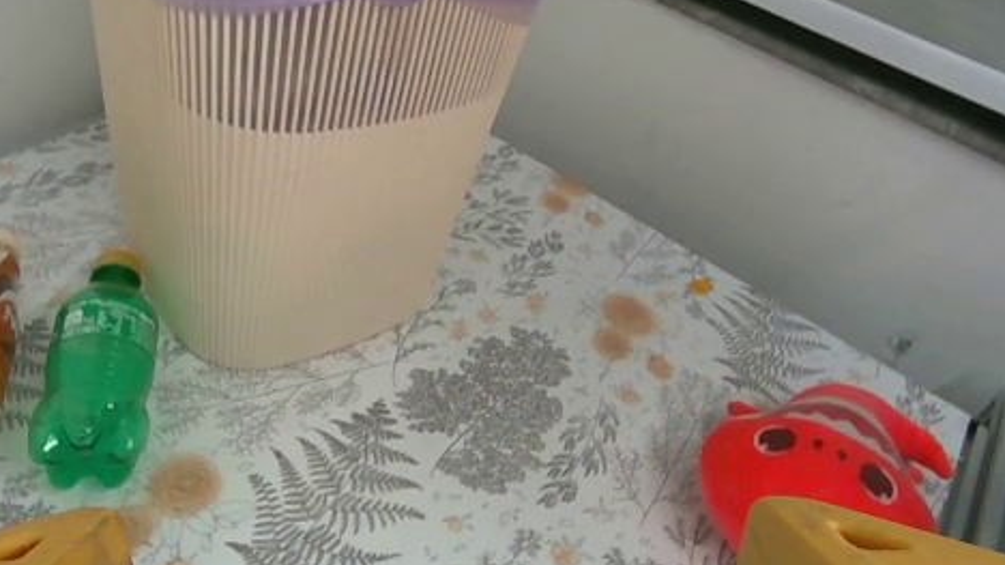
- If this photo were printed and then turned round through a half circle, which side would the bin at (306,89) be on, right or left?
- right
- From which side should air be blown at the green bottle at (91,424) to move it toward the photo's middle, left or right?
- left
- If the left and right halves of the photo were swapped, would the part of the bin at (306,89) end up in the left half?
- no
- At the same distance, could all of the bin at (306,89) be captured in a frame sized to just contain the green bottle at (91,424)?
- no
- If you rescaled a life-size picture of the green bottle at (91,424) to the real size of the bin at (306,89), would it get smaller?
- no
